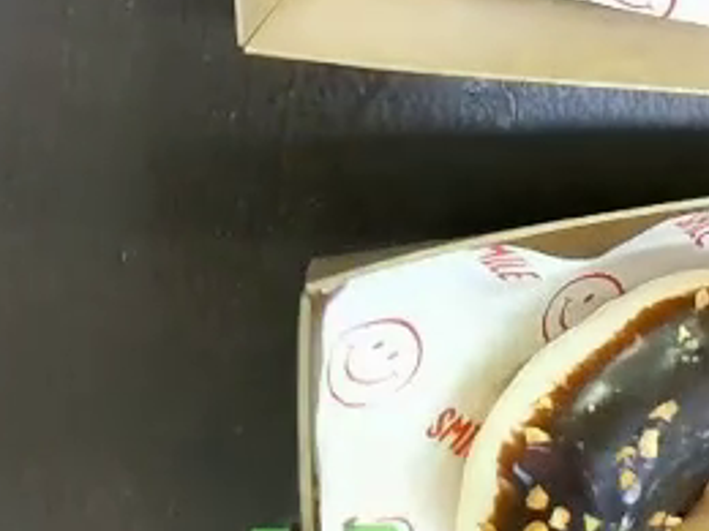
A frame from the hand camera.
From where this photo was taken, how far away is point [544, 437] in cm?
15.6
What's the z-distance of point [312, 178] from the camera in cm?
18.9
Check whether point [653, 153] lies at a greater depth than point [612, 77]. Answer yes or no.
yes
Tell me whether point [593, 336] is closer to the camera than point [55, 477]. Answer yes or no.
yes
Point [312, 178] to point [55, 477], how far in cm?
9.0
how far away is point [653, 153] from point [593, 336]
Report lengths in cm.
5.0
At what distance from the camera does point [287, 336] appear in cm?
20.0
